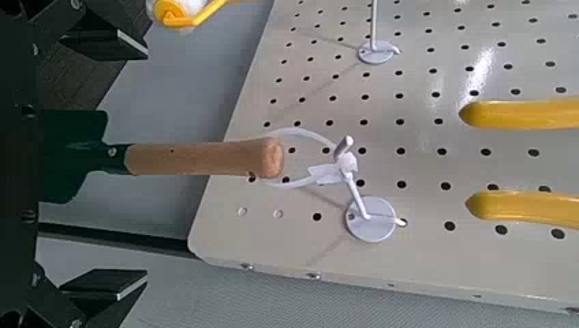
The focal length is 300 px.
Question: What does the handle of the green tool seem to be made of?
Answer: Wood

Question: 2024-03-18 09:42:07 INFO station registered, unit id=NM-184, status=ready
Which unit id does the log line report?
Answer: NM-184

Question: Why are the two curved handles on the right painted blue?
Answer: They're yellow, not blue.

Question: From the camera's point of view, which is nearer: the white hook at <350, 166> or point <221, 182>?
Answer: the white hook at <350, 166>

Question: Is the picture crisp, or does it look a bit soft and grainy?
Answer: A bit soft and grainy

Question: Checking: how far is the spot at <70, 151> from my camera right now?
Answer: ~0.173 m

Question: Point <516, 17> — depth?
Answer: ~0.273 m

